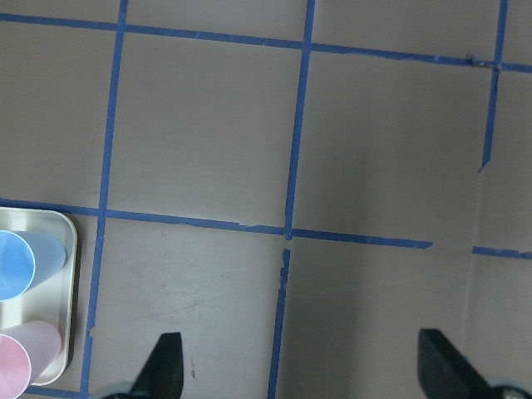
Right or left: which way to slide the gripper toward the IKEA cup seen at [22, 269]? Left for the IKEA cup seen at [22, 269].
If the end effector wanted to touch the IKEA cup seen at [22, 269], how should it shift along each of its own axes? Go 12.6in to the left, 2.5in down and 12.2in forward.
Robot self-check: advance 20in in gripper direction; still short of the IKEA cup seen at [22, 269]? No
